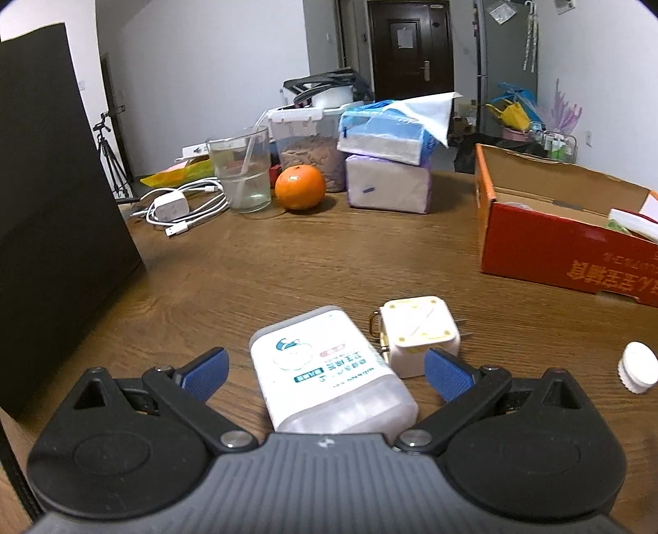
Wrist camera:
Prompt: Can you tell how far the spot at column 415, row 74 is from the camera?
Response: around 141.0 inches

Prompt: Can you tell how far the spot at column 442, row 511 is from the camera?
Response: around 1.5 inches

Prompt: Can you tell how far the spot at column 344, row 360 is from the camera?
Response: around 5.7 inches

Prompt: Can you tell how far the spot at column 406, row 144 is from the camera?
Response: around 12.1 inches

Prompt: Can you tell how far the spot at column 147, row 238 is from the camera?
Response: around 15.0 inches

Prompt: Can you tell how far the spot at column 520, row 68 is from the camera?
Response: around 73.0 inches

